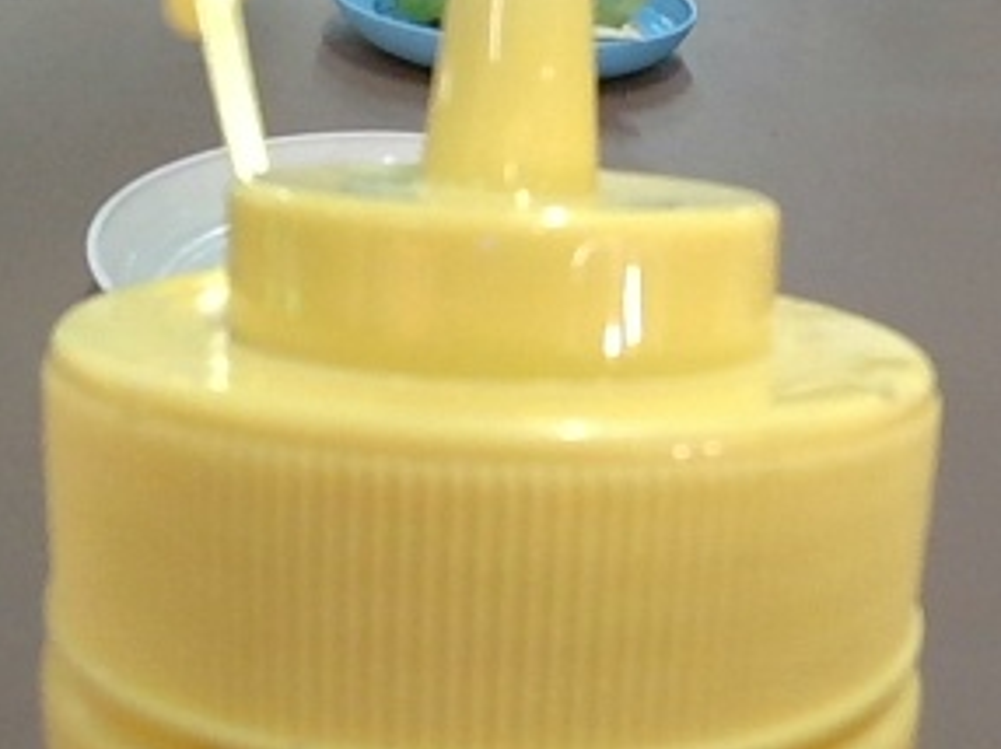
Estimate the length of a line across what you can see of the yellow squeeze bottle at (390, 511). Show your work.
Real span ~ 6.2 cm
Opposite edges: (50, 511), (925, 511)
Span in pixels = 925 - 50 = 875 px
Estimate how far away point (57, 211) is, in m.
0.502
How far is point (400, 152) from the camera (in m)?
0.560
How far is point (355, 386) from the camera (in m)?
0.085
